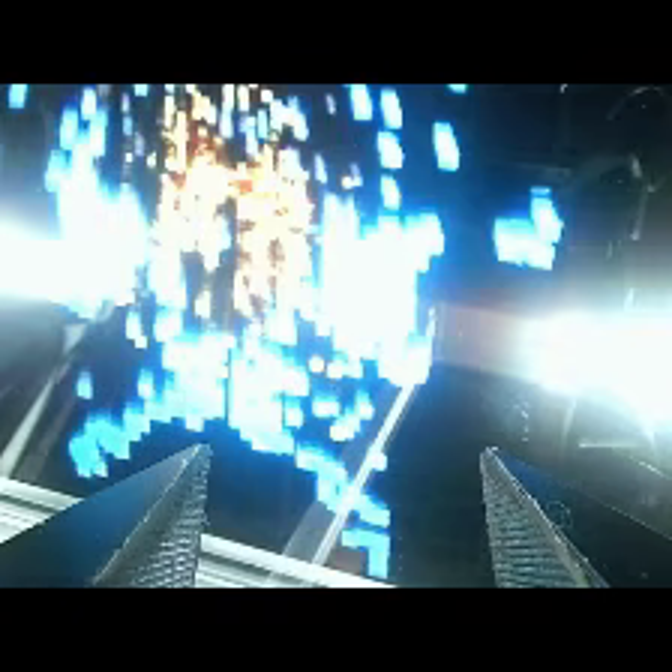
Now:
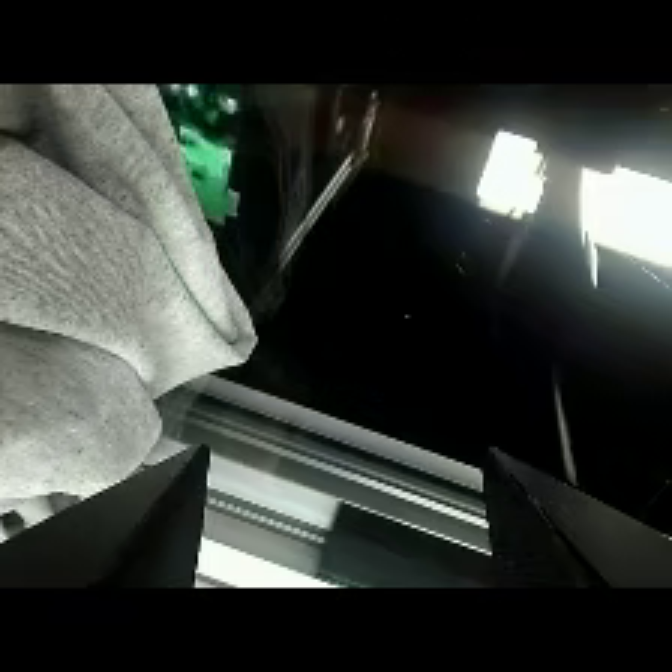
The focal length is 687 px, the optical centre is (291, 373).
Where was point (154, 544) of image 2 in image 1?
on the gripper
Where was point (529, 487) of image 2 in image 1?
on the gripper
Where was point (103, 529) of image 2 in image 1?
on the gripper
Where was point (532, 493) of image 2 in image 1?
on the gripper
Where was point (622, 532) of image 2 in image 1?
on the gripper
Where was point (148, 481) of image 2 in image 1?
on the gripper
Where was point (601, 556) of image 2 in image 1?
on the gripper
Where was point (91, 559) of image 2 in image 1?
on the gripper
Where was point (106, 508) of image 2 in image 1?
on the gripper
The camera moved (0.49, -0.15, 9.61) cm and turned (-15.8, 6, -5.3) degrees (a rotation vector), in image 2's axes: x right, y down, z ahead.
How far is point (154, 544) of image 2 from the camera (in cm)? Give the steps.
In image 1: it moves with the camera, so can't triangulate
Depth ≈ 13.8 cm
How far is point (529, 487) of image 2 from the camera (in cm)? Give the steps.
In image 1: it moves with the camera, so can't triangulate
Depth ≈ 14.8 cm
